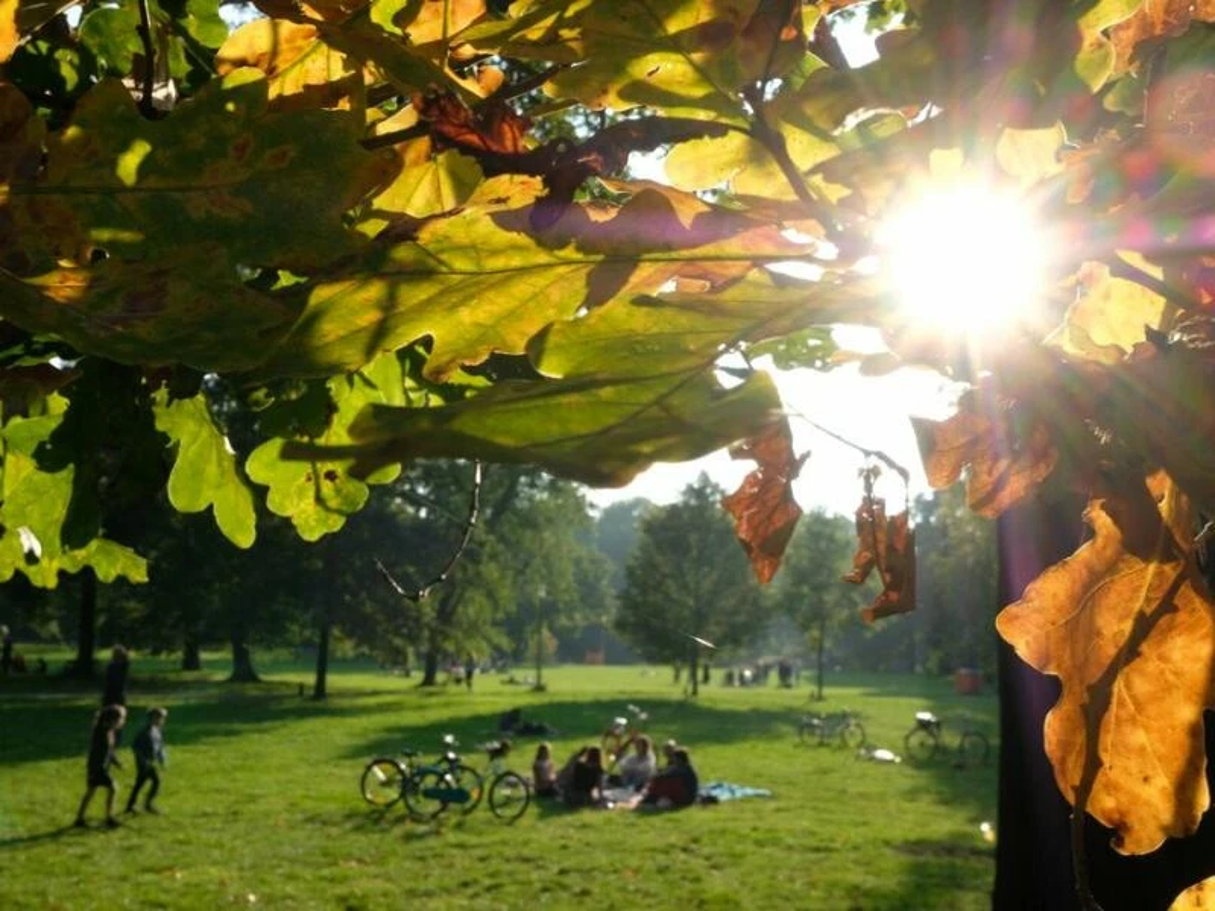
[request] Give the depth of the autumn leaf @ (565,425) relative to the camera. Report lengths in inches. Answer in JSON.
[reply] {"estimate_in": 13.3}
